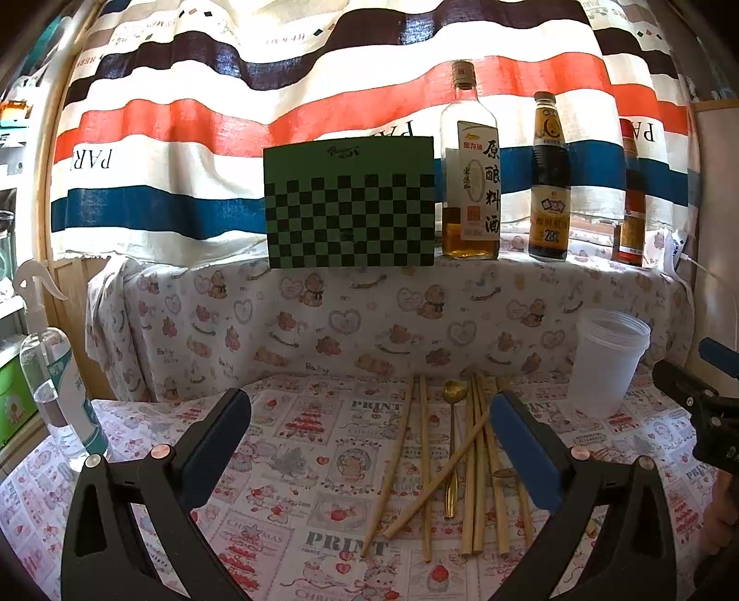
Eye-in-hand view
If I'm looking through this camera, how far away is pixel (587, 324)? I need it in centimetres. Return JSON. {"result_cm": 23.4}
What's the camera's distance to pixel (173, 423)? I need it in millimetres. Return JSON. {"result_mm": 260}
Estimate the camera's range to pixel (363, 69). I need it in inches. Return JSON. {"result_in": 10.8}
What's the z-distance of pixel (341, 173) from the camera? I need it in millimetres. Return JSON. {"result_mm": 253}
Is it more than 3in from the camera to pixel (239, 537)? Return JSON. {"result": true}
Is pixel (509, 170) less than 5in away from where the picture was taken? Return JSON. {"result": false}
